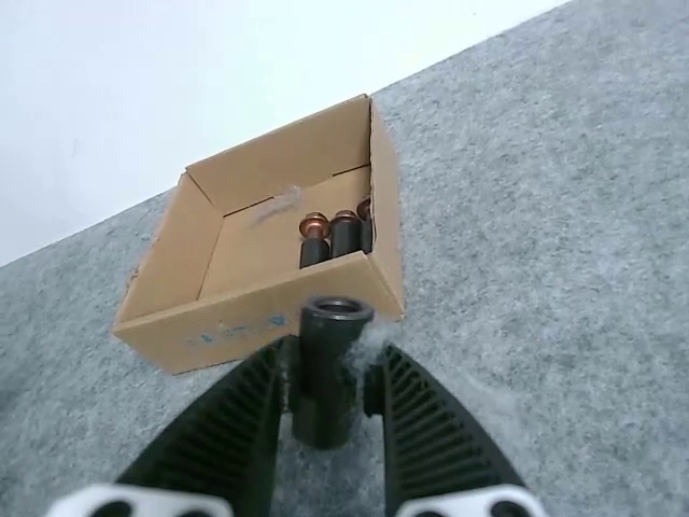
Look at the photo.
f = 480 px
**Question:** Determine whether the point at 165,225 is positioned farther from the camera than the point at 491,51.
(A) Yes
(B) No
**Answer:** B

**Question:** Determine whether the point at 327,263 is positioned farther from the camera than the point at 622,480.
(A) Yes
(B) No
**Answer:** A

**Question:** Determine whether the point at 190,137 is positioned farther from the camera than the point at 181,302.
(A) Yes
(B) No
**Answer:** A

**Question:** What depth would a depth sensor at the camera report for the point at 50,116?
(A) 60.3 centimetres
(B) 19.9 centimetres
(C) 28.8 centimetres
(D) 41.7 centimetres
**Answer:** D

